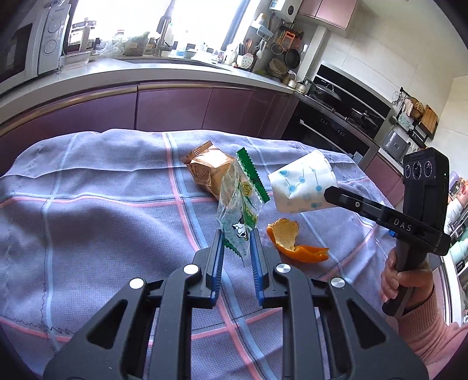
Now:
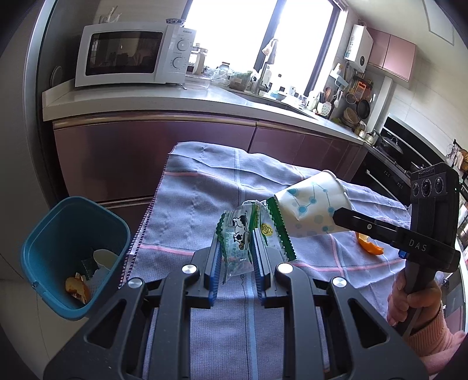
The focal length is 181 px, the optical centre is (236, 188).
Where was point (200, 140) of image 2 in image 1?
[69, 130]
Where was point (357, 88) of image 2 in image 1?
[284, 37]
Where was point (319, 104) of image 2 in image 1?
[239, 57]
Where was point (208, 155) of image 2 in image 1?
[40, 159]
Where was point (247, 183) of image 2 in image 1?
[64, 191]
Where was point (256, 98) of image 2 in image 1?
[157, 60]
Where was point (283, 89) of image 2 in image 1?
[193, 46]
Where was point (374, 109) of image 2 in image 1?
[305, 58]
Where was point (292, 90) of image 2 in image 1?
[204, 45]
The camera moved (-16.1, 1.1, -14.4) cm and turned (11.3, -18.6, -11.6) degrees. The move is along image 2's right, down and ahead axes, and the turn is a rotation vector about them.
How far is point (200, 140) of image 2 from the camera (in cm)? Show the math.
Same point in image 1: (69, 130)
Lens distortion: too large to triangulate
Depth by eye ≈ 59.3 cm
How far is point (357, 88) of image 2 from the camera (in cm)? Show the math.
Same point in image 1: (284, 37)
Lens distortion: too large to triangulate
Depth by eye ≈ 154.9 cm
